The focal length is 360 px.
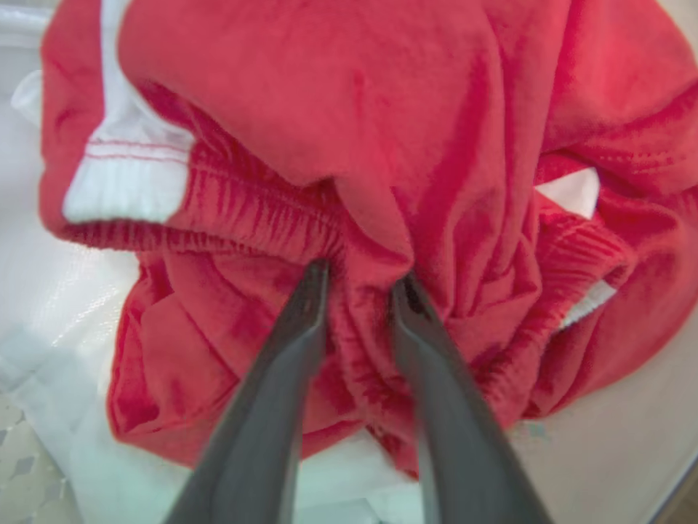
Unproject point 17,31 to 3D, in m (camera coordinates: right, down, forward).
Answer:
(-0.091, -0.063, 0.089)

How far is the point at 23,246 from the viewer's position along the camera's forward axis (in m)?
0.12

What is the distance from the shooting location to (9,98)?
0.10 meters

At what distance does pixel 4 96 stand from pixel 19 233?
0.05 metres

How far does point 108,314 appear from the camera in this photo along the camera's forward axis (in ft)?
0.43

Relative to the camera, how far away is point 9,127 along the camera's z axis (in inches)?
4.01

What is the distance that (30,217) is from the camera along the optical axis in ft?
0.39

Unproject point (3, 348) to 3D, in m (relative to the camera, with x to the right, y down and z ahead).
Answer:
(-0.123, 0.031, 0.121)

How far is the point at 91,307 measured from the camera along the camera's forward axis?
0.13 m

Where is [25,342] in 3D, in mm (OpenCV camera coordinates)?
(-117, 29, 125)

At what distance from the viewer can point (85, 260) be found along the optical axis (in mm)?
130

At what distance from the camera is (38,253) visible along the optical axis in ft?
0.40

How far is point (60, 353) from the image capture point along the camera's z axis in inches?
5.04
